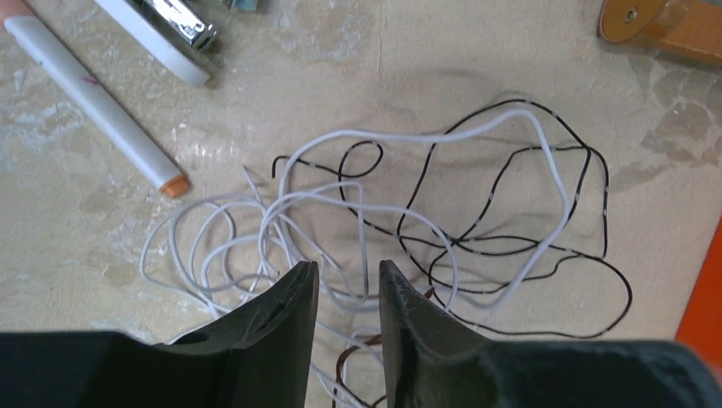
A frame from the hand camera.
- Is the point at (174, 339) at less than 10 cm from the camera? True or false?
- False
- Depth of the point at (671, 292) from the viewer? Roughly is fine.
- 21 cm
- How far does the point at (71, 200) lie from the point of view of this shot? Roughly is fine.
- 17 cm
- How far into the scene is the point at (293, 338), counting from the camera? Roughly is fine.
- 9 cm
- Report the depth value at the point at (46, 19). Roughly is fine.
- 16 cm
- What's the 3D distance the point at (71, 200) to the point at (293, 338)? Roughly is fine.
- 15 cm
